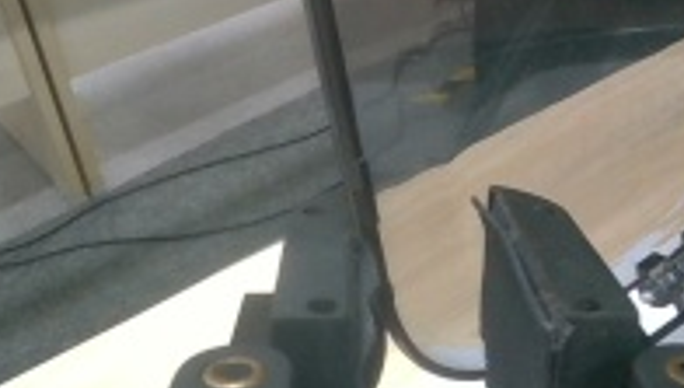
Q1. Depth estimate for the surface at [322, 277], please. Use a full sentence.
A1. The image puts the surface at [322, 277] at a depth of 88 millimeters.

Q2. Depth estimate for the surface at [106, 368], please. Use a full sentence.
A2. The image puts the surface at [106, 368] at a depth of 271 millimeters.

Q3. Depth estimate for the surface at [102, 134], please. Use a full sentence.
A3. The image puts the surface at [102, 134] at a depth of 1616 millimeters.

